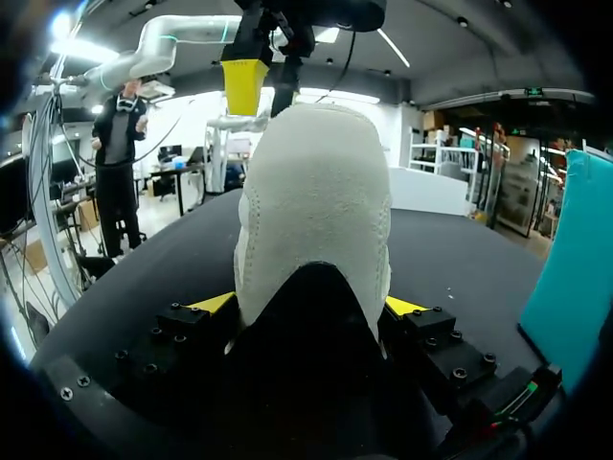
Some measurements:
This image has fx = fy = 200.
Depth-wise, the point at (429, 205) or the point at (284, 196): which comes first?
point at (284, 196)
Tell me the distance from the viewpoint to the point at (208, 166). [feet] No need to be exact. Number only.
7
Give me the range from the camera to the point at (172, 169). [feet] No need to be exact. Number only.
5
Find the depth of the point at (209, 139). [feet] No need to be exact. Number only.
6
